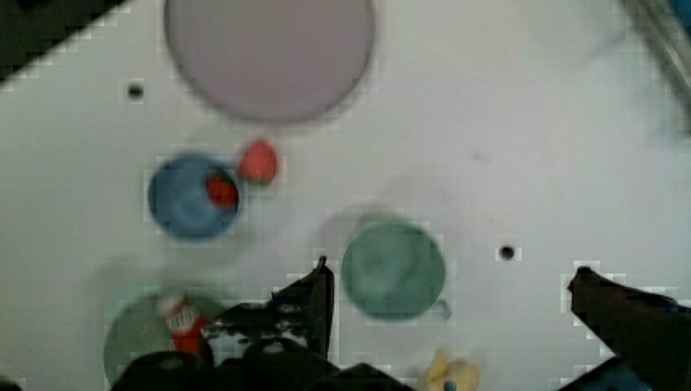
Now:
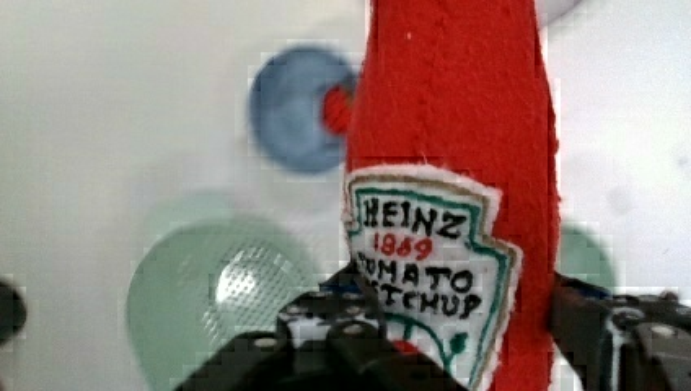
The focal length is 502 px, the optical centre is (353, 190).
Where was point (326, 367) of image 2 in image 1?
on the gripper
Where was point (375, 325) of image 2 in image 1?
on the gripper
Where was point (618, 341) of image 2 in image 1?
on the gripper
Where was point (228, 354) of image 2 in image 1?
on the gripper
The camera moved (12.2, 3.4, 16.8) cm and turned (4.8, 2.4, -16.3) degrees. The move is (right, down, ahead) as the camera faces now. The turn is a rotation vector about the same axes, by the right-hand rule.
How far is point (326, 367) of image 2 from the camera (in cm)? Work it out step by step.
Match in image 1: it moves with the camera, so can't triangulate
Estimated depth: about 10.5 cm
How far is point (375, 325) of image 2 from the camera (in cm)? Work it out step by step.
Match in image 1: it moves with the camera, so can't triangulate
Estimated depth: about 11.4 cm
